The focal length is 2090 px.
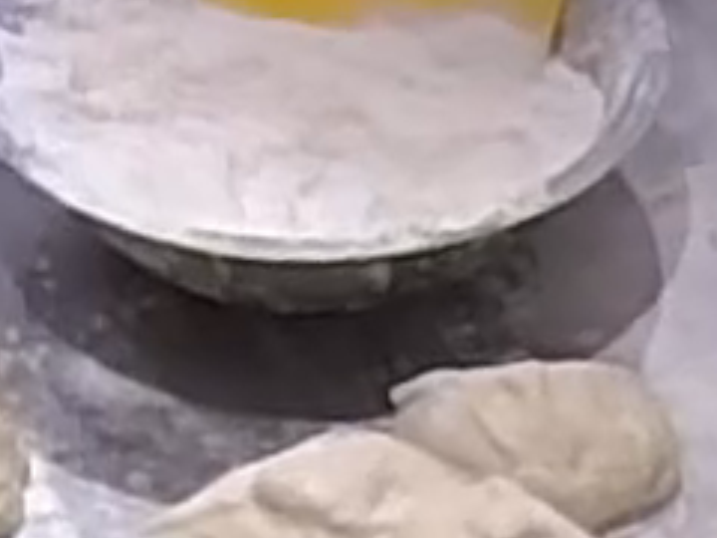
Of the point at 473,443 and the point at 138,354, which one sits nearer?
the point at 473,443

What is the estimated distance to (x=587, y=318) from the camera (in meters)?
0.88

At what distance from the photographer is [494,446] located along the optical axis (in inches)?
30.05

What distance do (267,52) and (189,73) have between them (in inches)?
1.57

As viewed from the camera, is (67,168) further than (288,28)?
No

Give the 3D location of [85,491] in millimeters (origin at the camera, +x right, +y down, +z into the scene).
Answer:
(-104, 85, 792)

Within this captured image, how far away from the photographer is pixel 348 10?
0.98 metres

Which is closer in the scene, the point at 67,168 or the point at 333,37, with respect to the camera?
the point at 67,168

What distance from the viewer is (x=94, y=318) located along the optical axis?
868 mm

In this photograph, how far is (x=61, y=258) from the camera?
88.9 cm

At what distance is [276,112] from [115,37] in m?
0.08

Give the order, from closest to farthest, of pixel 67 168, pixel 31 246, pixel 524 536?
pixel 524 536 → pixel 67 168 → pixel 31 246

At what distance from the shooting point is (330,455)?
0.76 m

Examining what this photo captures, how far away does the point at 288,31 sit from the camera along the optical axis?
0.94 m

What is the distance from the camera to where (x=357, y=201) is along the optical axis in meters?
0.87

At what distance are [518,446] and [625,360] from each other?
0.10 m

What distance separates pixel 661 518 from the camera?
0.78 m

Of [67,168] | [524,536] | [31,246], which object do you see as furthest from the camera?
[31,246]

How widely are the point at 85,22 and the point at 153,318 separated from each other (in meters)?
0.14

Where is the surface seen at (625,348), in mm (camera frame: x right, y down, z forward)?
(107, 32, 850)

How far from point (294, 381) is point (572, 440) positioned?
153 millimetres

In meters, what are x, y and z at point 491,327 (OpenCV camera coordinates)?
(0.055, 0.024, 0.874)

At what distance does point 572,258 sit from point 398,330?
83 mm
